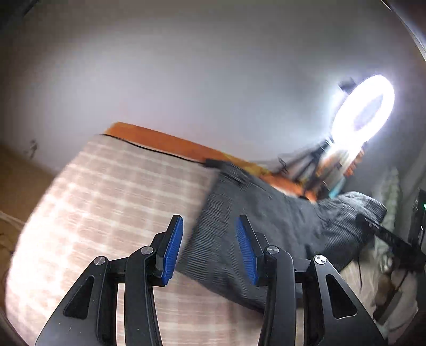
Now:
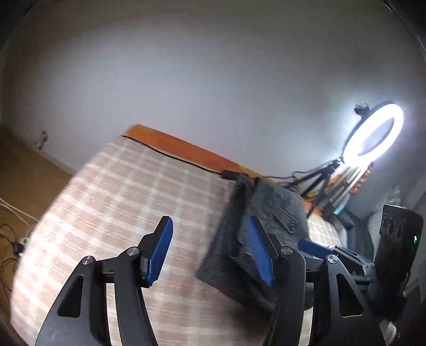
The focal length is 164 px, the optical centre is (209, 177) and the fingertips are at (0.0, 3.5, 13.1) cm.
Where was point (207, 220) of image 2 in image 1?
[187, 210]
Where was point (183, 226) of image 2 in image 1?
[160, 217]
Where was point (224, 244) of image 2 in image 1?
[205, 235]
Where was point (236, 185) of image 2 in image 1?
[220, 174]
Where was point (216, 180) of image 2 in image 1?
[198, 169]
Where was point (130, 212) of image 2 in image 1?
[109, 207]
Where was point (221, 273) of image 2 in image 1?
[200, 265]
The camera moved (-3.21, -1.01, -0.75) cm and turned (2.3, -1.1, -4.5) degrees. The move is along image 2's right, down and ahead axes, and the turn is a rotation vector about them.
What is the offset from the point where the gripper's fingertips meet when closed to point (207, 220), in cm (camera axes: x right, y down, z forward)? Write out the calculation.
In image 1: (187, 210)
Lens distortion: small
With the camera's turn undone = (187, 210) rotated by (-2.3, 1.1, 4.5) degrees = (187, 215)
Disparity in x = 187 − 207 = -20 px
Pixels from centre = 187 − 209 = -22 px
Depth = (focal length × move right − pixels from centre × move ahead) / disparity = (164 × (-3.21) − (-22) × (-0.75)) / (-20) = (-526.44 − 16.5) / (-20) = -542.94 / (-20) = 27.1 cm
Right of the camera = (x − centre x) × depth / focal length = (207 − 209) × 27.1 / 164 = -0.3 cm
Down from the camera = (y − centre y) × depth / focal length = (220 − 177) × 27.1 / 164 = 7.1 cm
Offset = (right, down, depth) − fingertips = (-0.3, 7.1, 27.1) − (0.0, 3.5, 13.1) = (-0.3, 3.6, 14.0) cm
Between the fingers? no
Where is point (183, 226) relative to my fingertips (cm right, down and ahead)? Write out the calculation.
In image 1: (160, 217)
Lens distortion: too large to triangulate
Depth by eye ≈ 23.2 cm
Right of the camera ≈ -3.8 cm
Down from the camera ≈ 7.2 cm
Offset = (right, down, depth) − fingertips = (-3.8, 7.2, 23.2) − (0.0, 3.5, 13.1) = (-3.8, 3.7, 10.1) cm
Between the fingers? no
